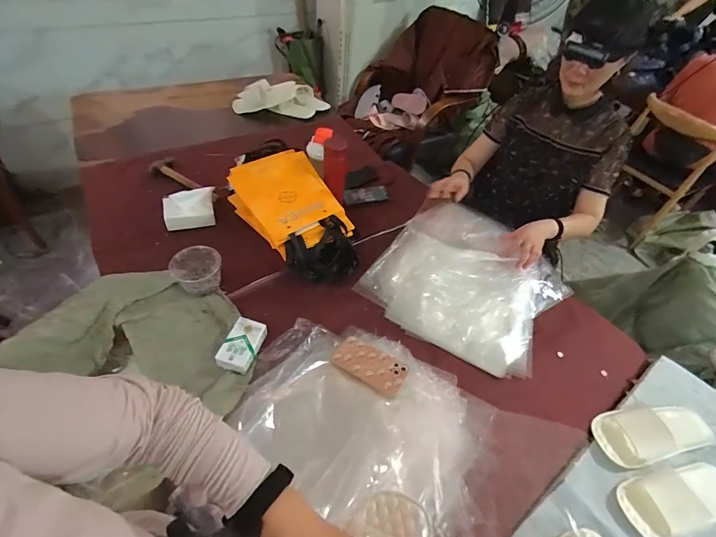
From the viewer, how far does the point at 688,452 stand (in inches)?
28.21

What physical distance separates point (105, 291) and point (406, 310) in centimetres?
70.7

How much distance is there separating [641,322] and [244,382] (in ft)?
4.032

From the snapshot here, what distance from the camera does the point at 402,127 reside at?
1773 mm

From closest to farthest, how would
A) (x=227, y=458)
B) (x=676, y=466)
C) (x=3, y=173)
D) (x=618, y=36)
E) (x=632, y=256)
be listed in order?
1. (x=227, y=458)
2. (x=676, y=466)
3. (x=618, y=36)
4. (x=3, y=173)
5. (x=632, y=256)

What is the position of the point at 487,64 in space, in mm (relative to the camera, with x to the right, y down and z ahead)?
(589, -926, 1642)

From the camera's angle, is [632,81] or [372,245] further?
[632,81]

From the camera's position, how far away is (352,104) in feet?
6.630

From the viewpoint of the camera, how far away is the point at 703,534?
615 mm

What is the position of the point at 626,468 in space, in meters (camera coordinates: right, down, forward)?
(0.512, 0.380, 0.687)

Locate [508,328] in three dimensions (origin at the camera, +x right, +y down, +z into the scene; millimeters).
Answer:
(361, 145, 869)

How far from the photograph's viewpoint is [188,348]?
78.3 centimetres

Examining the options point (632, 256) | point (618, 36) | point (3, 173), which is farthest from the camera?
point (632, 256)

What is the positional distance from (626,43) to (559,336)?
712 millimetres

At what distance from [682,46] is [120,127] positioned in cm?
265.8

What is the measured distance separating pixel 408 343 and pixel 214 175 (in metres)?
0.862

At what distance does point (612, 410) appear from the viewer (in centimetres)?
76.5

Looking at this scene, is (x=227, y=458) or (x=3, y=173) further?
(x=3, y=173)

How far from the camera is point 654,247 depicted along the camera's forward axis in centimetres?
186.3

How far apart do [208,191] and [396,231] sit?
0.536 m

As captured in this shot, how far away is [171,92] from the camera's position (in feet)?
4.623

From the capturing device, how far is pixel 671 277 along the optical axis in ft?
3.779

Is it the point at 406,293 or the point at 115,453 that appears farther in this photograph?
the point at 406,293
